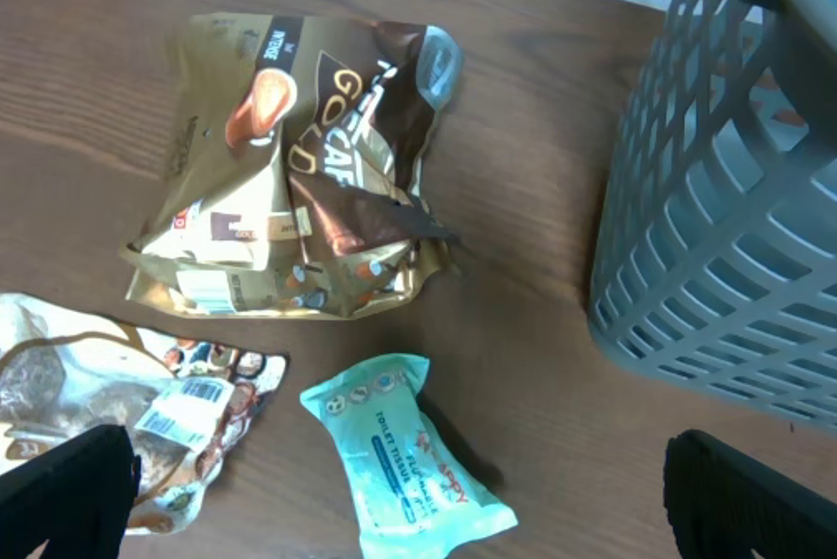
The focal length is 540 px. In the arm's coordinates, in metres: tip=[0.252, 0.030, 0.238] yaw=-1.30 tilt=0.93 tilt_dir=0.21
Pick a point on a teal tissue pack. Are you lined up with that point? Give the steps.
Teal tissue pack: at (406, 456)
Spot straight below the gripper: (368, 514)
Offset right in the picture ≈ 0.020 m
Offset up in the picture ≈ 0.029 m
Picture right, in the arm's axes = (cos(yaw), sin(yaw)) = (cos(-1.30), sin(-1.30)) = (0.267, -0.964)
Picture up, in the arm's axes = (-sin(yaw), cos(yaw)) = (0.964, 0.267)
Move = offset right × picture right + offset up × picture up = 0.020 × (0.267, -0.964) + 0.029 × (0.964, 0.267) = (0.033, -0.012) m
Target = tip + move = (0.252, 0.030) + (0.033, -0.012) = (0.285, 0.018) m
Length of the move = √(0.033² + (-0.012)²) = 0.035 m
Lined up (within 0.02 m)? 0.035 ≥ 0.02, so no
